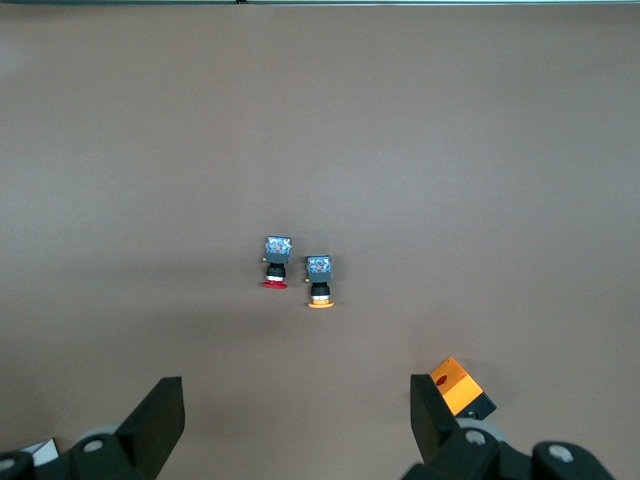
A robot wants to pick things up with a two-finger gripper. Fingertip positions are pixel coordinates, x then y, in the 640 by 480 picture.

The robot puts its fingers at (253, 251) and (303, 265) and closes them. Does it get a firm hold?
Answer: Yes

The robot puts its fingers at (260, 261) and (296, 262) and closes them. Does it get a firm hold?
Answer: Yes

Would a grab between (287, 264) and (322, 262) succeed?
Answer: No

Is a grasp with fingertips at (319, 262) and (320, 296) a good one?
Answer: No

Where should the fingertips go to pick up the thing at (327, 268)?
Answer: [[302, 280], [337, 279]]

